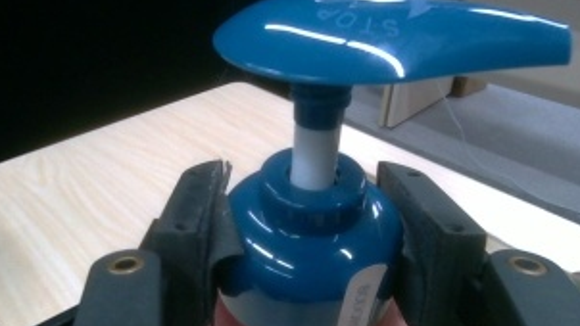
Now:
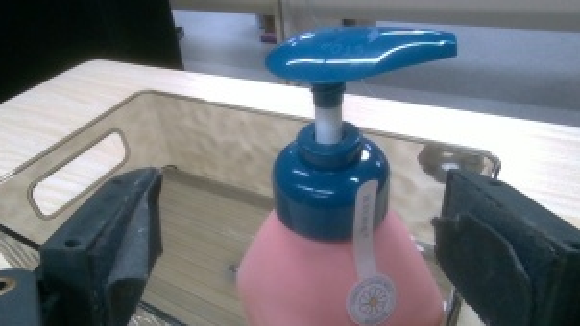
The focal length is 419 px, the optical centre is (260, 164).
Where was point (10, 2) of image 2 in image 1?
[163, 0]
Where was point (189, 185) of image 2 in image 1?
hidden
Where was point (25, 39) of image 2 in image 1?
[166, 34]
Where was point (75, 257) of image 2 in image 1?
on the gripper
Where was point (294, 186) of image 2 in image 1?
moved
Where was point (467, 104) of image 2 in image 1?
[572, 192]
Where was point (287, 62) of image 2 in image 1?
moved
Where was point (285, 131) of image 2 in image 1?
hidden
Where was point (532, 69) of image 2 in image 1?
out of view
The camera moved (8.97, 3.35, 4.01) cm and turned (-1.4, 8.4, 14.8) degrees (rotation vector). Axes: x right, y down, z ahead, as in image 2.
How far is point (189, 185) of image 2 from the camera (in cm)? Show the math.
In image 1: hidden, so can't triangulate
Depth by eye ≈ 35.5 cm
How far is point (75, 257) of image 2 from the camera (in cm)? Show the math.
In image 1: it moves with the camera, so can't triangulate
Depth by eye ≈ 6.5 cm
